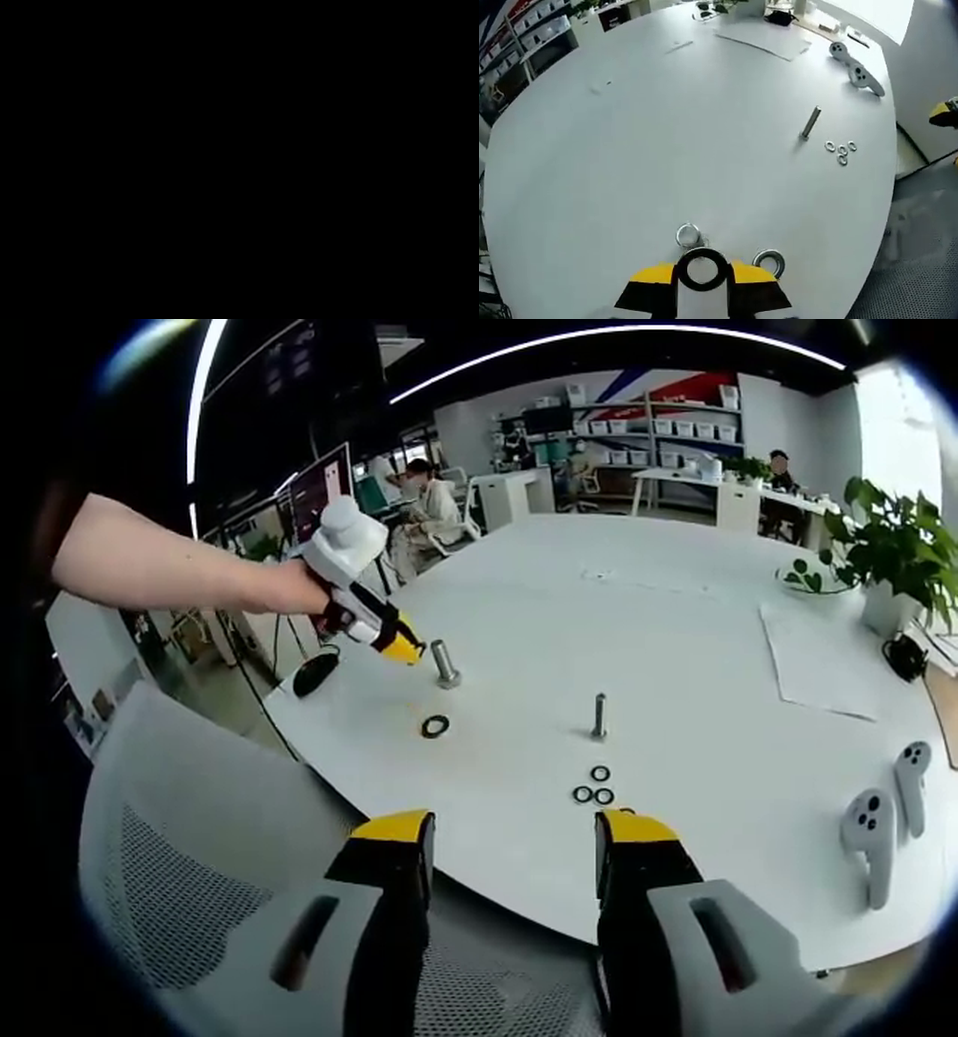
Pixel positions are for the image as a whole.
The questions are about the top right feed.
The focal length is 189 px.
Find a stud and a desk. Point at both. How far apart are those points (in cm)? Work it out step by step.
Stud: at (688, 235), depth ≈ 13.7 cm
Desk: at (625, 143), depth ≈ 26.7 cm
Difference across the image ≈ 14.3 cm
Depth difference = 26.7 - 13.7 = 13.0 cm
Total distance = √(difference across the image² + depth difference²) = √(14.3² + 13.0²) = 19.3 cm
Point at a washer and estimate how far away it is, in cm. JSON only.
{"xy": [702, 269], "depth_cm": 18.4}
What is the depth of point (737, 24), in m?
0.492
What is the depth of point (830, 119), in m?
0.264
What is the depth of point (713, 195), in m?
0.221
